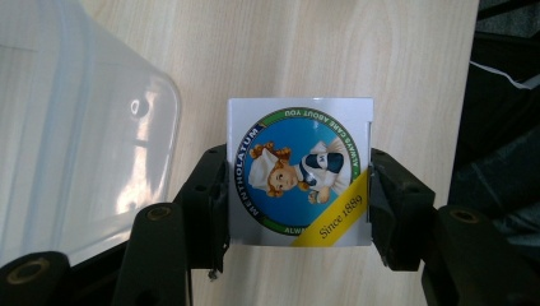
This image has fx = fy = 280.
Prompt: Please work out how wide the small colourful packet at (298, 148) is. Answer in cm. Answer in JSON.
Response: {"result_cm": 4.4}

